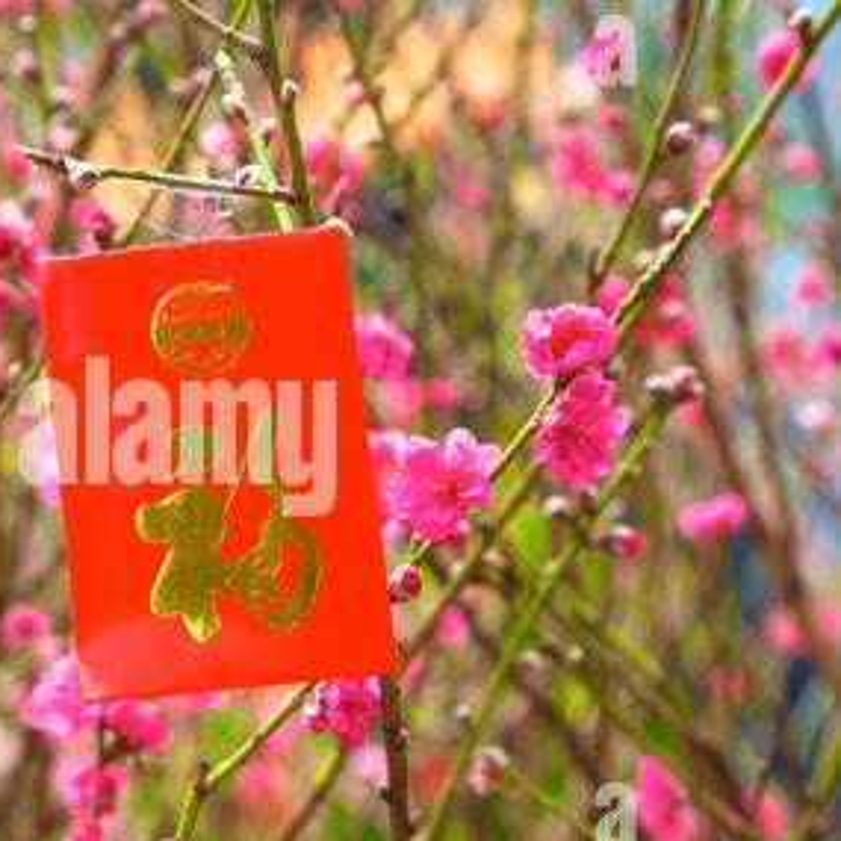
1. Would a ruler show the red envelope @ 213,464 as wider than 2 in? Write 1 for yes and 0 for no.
1
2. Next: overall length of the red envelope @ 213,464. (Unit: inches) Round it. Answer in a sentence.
Physically, the red envelope @ 213,464 is about 4 in in length.
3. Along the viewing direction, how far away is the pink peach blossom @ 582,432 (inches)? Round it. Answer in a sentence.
Looking through the camera, the pink peach blossom @ 582,432 is about 29 in away.
